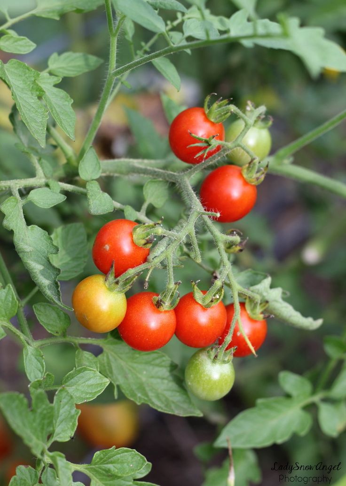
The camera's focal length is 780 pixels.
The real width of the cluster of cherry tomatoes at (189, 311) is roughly 87 mm.
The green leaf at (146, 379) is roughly 28 mm across.
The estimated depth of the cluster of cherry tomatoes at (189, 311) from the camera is 372 mm.
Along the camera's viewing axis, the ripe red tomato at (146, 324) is 364 mm out.
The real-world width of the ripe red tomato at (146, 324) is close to 28 mm.
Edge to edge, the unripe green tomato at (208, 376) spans 24 mm.
